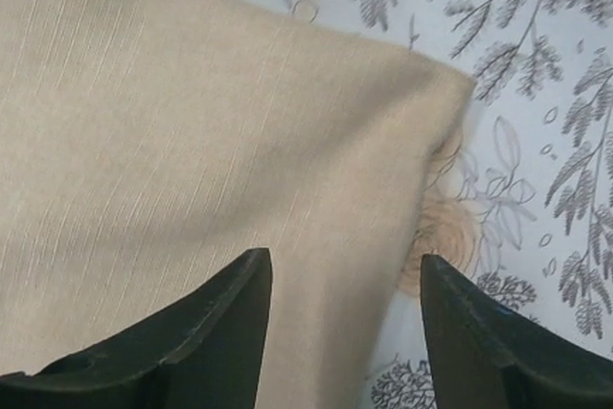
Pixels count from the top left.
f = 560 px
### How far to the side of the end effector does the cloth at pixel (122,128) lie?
left 80 mm

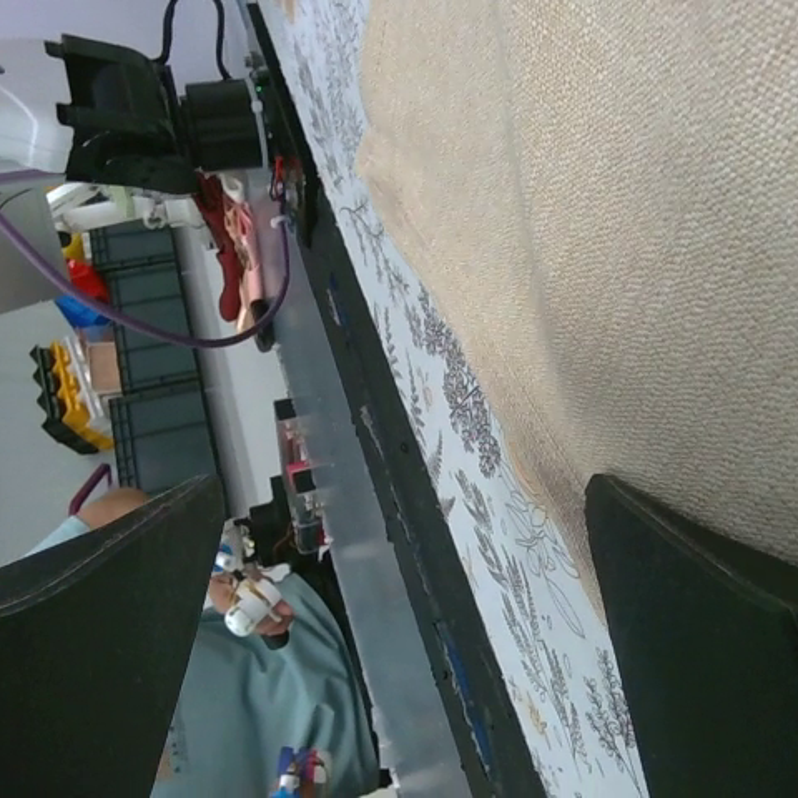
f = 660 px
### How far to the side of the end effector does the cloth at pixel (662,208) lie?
right 43 mm

